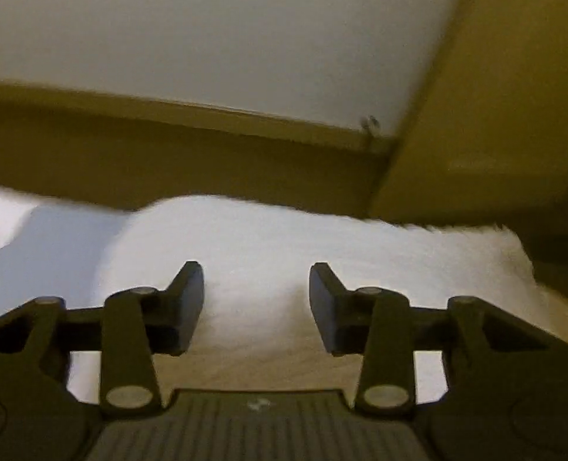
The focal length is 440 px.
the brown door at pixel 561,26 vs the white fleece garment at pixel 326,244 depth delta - 21 inches
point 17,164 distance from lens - 39 inches
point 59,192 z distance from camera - 39 inches
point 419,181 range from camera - 42 inches
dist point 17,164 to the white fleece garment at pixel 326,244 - 42 inches
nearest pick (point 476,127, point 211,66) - Point 476,127
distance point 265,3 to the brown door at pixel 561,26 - 28 inches
